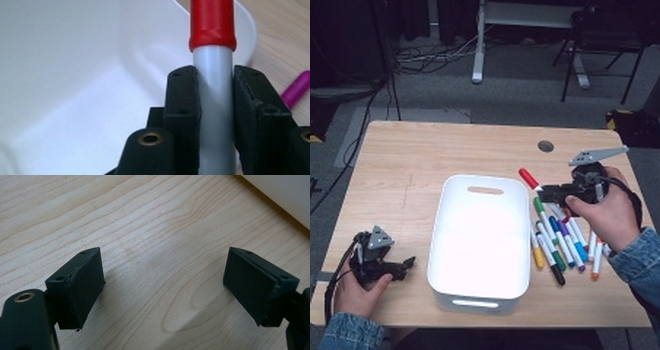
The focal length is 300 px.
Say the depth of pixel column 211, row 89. 9.4 centimeters
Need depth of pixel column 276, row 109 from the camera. 7.2 centimeters
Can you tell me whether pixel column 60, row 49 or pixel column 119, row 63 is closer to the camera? pixel column 60, row 49
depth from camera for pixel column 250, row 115 7.6 centimeters
